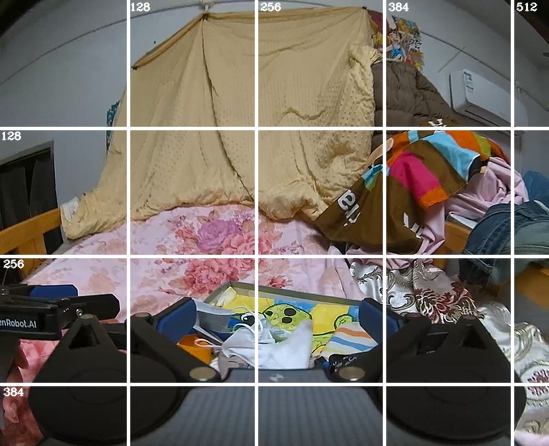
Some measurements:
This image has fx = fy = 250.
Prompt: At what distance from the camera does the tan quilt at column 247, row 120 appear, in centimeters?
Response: 96.6 centimeters.

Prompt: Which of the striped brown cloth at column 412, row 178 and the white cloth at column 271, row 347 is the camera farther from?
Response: The striped brown cloth.

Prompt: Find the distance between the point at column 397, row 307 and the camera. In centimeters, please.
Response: 42.2 centimeters.

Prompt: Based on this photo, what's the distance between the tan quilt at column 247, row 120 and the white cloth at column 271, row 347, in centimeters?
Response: 90.9 centimeters.

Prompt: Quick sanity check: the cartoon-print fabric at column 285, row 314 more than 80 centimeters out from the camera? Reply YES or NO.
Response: NO.

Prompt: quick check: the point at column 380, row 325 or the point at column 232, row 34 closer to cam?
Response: The point at column 380, row 325.

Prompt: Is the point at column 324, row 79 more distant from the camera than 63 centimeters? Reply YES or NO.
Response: YES.

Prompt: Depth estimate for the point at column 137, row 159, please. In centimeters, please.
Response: 95.2 centimeters.

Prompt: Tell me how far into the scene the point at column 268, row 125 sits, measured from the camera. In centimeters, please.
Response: 98.3 centimeters.

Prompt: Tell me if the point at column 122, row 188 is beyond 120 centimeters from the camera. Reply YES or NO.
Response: NO.

